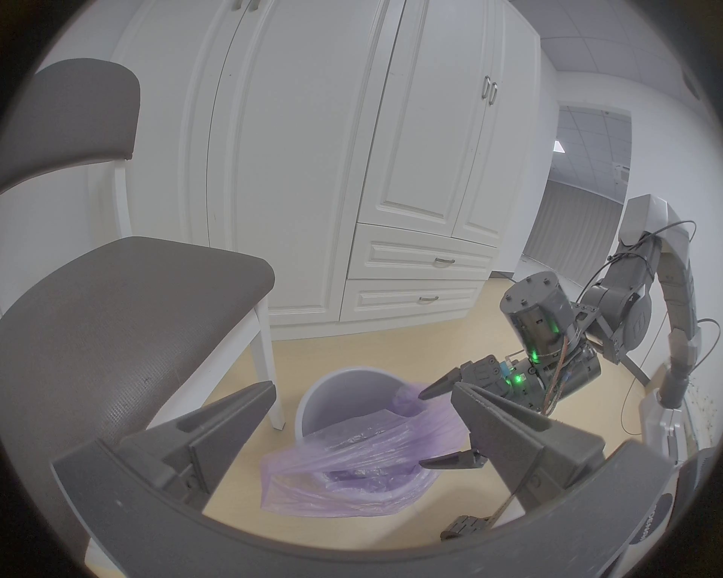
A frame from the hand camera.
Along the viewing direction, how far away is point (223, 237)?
~17.0 in
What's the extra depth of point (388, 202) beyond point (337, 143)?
~5.3 in
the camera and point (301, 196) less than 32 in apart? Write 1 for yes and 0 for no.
1
